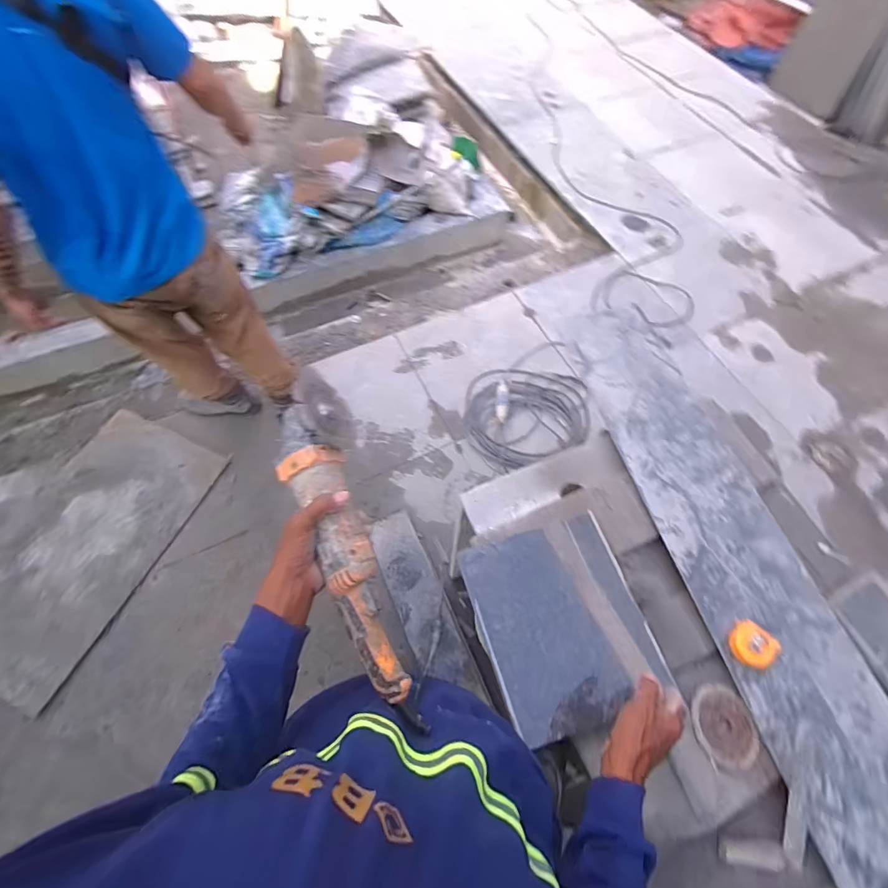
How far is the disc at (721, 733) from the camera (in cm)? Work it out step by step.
Edges: (702, 684), (746, 771)
Physical size ≈ 14.4 cm
Size in pixels = √((746 - 702)² + (771 - 684)²) = 97 px
Focal length ≈ 450 px
Depth = focal length × physical size / size in pixels = 450 × 14.4 / 97 = 66.8 cm
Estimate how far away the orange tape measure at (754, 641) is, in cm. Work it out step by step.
Edges: (730, 630), (774, 662)
Physical size ≈ 8.4 cm
Size in pixels = √((774 - 730)² + (662 - 630)²) = 54 px
Depth = focal length × physical size / size in pixels = 450 × 8.4 / 54 = 70.0 cm
